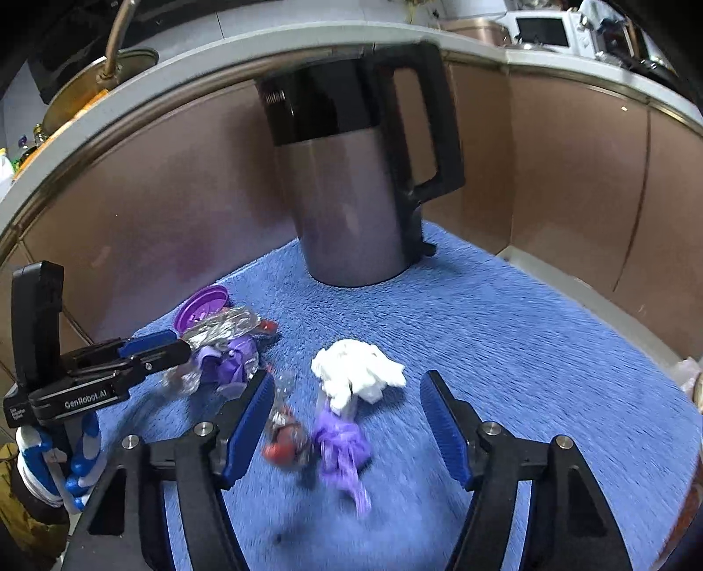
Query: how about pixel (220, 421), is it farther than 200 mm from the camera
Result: No
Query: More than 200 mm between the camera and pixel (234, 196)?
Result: Yes
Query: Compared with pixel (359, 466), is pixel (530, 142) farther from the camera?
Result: Yes
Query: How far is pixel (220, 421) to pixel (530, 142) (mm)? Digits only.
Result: 940
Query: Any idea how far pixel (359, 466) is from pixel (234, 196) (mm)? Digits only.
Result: 366
